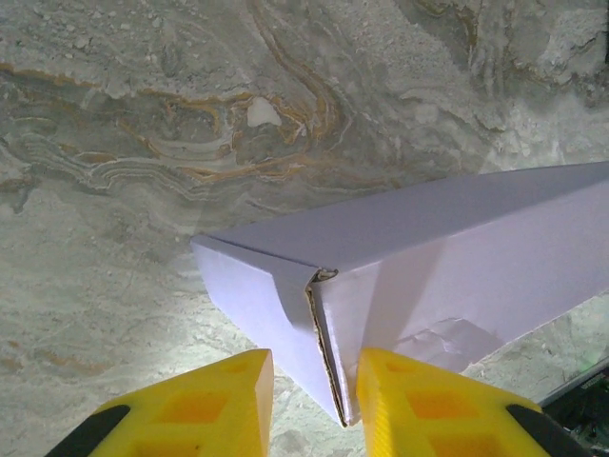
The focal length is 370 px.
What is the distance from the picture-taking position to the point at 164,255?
0.669 ft

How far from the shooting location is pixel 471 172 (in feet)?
1.021

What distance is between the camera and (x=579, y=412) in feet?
1.296

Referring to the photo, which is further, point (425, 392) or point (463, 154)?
point (463, 154)

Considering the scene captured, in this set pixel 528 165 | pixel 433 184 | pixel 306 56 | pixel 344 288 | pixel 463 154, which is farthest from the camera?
pixel 528 165

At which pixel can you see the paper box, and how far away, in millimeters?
(457, 248), 117 millimeters

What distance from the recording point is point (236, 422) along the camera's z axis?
0.059 m

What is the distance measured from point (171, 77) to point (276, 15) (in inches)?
3.03

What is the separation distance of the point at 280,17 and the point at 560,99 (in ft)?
0.983

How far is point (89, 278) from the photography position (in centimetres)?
18.8

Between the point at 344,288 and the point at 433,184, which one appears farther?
the point at 433,184

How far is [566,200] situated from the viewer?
0.142 meters

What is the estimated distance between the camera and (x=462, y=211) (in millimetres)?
148

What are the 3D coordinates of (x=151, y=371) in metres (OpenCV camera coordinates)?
(-0.087, 0.079, 0.204)

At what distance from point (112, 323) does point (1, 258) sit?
0.191 feet

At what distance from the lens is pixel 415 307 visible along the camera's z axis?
0.112 m

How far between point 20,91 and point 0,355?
0.405 ft

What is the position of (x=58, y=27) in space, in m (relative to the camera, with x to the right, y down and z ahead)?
(-0.120, -0.096, 0.176)
